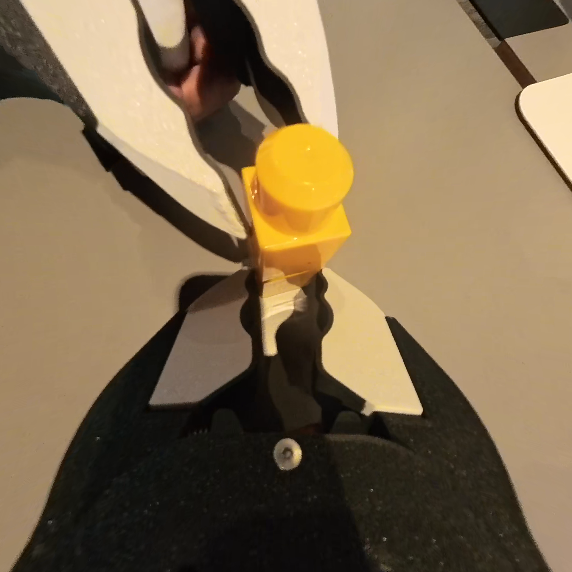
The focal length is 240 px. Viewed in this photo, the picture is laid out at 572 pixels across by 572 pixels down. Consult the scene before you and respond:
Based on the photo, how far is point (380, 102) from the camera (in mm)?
195

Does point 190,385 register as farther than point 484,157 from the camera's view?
No

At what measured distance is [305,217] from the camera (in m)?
0.065

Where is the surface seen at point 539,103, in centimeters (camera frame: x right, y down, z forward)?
(22.1, -15.9, 20.9)

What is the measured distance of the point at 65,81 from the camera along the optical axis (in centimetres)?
6.9

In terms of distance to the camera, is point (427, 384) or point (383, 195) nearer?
point (427, 384)

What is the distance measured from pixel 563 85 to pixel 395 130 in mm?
177

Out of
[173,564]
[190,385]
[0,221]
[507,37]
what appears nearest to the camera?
[173,564]

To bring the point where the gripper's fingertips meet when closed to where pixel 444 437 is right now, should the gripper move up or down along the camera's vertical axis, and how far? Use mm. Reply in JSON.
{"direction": "down", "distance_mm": 45}

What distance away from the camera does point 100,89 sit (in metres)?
0.070

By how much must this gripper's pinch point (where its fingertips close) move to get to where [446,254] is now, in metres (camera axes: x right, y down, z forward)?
(0.113, -0.012, 0.025)

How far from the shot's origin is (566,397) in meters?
0.152

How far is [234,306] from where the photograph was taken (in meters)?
0.095

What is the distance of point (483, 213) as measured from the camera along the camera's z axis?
0.180m

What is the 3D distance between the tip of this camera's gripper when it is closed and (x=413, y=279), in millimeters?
88

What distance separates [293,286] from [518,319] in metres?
0.158

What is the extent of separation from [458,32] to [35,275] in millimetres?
392

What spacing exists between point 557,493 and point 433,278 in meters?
0.139

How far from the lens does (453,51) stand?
8.61 inches

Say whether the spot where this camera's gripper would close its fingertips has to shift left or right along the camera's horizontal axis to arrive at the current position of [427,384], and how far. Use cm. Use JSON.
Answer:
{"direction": "right", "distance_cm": 4.0}

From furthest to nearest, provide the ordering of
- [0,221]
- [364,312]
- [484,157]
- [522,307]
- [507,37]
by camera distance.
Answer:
[507,37]
[484,157]
[522,307]
[0,221]
[364,312]

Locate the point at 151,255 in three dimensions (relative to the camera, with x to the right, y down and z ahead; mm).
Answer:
(-82, -19, 147)

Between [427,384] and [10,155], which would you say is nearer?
[427,384]

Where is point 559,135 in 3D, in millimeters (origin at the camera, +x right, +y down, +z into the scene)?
(230, -127, 202)

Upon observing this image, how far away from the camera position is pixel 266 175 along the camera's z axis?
62 millimetres

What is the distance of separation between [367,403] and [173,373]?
2.11 inches

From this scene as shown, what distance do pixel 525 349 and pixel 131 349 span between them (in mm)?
244
